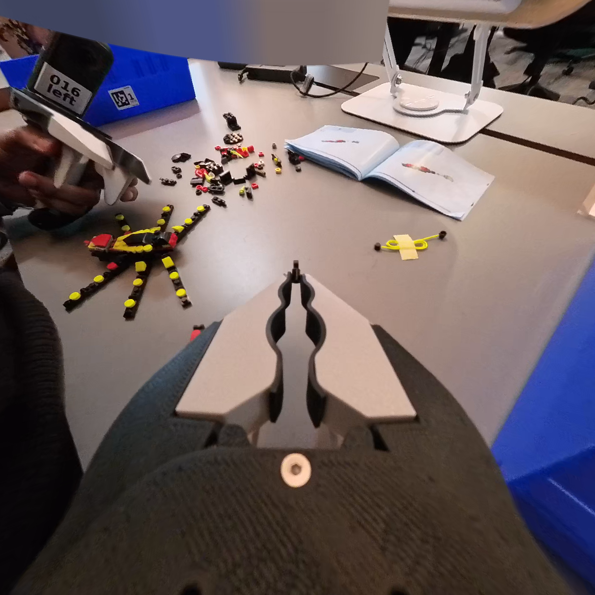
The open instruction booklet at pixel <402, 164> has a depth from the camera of 30.7 cm.
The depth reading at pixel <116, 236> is 28.8 cm.
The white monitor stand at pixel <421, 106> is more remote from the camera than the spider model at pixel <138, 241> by 15.9 cm.
